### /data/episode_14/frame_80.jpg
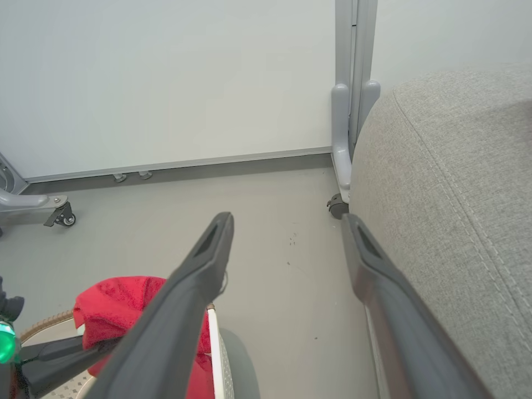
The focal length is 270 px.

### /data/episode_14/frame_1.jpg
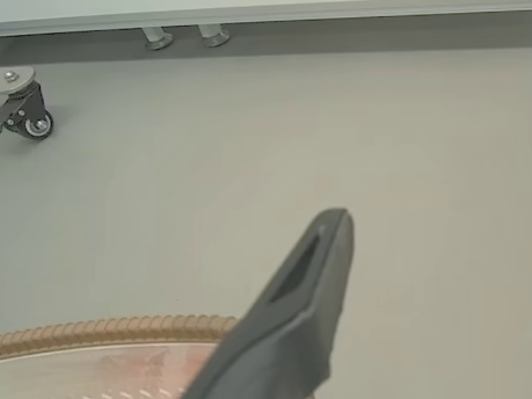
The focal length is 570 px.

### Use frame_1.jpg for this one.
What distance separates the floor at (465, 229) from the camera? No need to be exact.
50 cm

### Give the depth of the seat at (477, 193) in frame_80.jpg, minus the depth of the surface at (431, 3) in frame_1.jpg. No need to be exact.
-45 cm

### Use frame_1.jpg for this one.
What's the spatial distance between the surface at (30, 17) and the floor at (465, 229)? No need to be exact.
69 cm

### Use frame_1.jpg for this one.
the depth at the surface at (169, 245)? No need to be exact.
62 cm

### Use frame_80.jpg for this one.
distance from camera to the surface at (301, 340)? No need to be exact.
46 cm

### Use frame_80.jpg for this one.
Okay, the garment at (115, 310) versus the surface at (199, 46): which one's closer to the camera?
the garment at (115, 310)

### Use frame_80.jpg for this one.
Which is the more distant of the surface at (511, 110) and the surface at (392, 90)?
the surface at (392, 90)

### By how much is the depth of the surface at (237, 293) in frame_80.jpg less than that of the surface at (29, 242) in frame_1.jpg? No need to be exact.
15 cm

